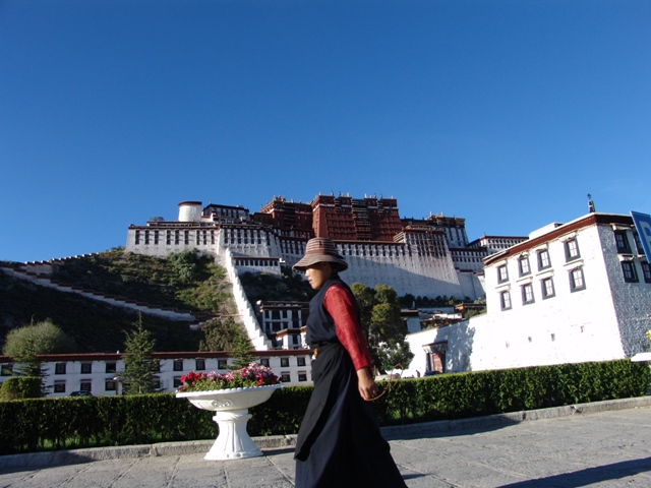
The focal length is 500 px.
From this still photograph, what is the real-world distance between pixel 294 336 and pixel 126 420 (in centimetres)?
3721

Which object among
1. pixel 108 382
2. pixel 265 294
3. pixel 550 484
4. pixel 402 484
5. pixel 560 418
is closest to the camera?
pixel 402 484

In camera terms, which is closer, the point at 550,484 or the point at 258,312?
the point at 550,484

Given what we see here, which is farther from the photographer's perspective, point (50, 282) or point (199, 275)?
point (199, 275)

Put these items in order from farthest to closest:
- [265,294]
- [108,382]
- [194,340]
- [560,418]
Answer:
[265,294], [194,340], [108,382], [560,418]

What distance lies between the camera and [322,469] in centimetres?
332

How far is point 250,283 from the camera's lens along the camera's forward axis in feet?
226

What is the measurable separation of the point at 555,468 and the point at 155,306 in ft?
187

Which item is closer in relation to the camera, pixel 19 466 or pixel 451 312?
pixel 19 466

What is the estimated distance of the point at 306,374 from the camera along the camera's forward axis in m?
34.9

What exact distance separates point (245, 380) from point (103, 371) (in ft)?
82.1

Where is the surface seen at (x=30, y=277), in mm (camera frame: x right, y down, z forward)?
(-33492, 3747, 56344)

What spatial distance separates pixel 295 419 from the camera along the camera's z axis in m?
9.67

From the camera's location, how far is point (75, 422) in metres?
8.80

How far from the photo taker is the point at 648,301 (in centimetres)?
2436

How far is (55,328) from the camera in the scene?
38.6 meters

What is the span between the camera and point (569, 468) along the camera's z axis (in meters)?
5.43

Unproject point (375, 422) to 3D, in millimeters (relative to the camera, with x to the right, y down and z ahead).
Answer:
(364, 1291, 3594)

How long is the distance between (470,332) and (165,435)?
27.5 metres

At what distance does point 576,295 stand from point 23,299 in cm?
5015

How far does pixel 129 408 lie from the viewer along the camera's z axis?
9.05 m

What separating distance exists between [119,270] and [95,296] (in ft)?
42.7

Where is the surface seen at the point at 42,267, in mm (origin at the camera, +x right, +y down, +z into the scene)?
(-34210, 2887, 60031)
